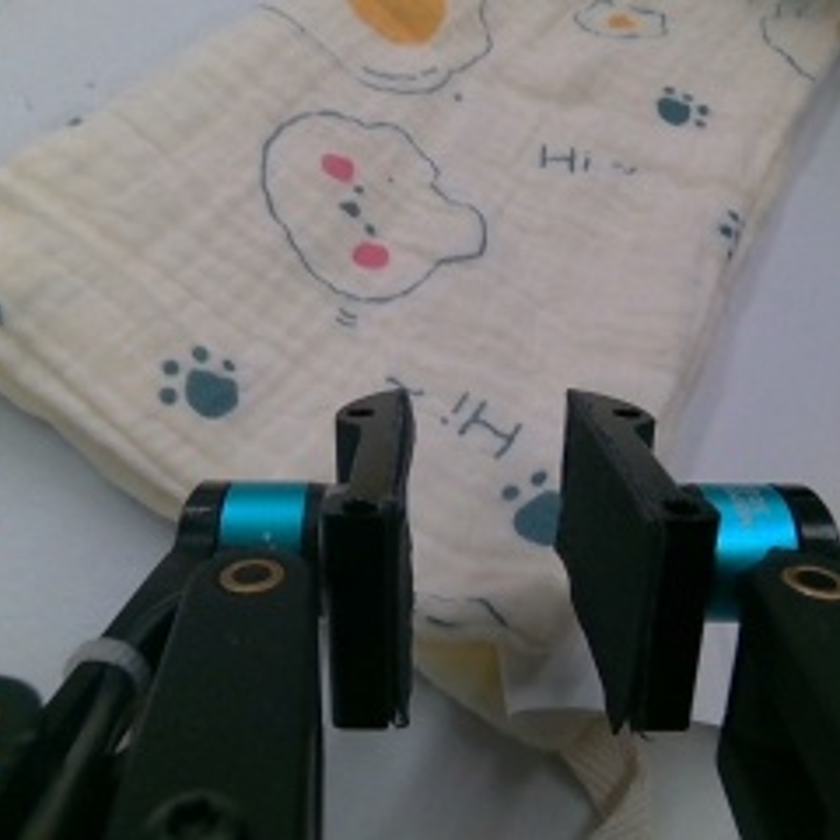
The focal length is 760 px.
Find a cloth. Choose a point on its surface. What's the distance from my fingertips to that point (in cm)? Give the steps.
Where the fingertips would meet: at (478, 470), depth ≈ 11.4 cm
Cloth: at (425, 197), depth ≈ 18.2 cm
Forward = object depth - fingertip depth = 18.2 - 11.4 = 6.8 cm
Right of the fingertips ≈ -0.7 cm
Down from the fingertips ≈ -6.1 cm
Straight-line distance = √(forward² + right² + down²) = √(6.8² + (-0.7)² + (-6.1)²) = 9.2 cm
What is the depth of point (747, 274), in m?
0.192
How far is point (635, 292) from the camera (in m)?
0.181
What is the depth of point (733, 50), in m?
0.243
